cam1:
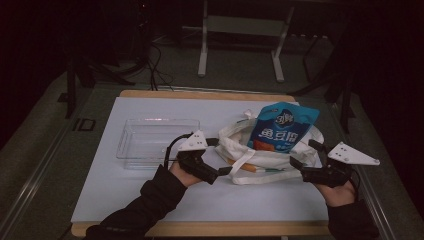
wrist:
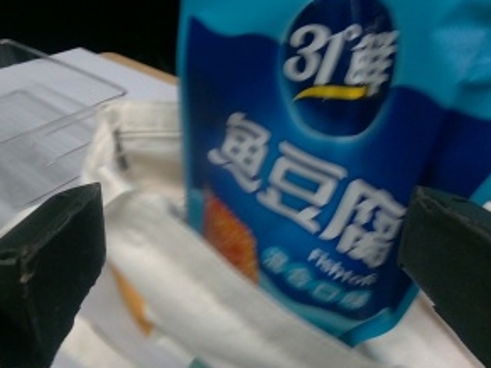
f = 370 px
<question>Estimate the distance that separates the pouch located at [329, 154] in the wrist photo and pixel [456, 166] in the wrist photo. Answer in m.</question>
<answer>0.054 m</answer>
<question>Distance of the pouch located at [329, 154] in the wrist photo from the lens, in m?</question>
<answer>0.179 m</answer>
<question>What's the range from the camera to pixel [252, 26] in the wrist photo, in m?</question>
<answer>0.180 m</answer>
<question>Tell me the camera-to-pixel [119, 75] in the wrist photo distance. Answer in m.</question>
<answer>0.625 m</answer>
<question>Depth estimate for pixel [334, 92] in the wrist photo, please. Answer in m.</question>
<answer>0.171 m</answer>
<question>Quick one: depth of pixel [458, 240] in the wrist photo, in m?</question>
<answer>0.079 m</answer>
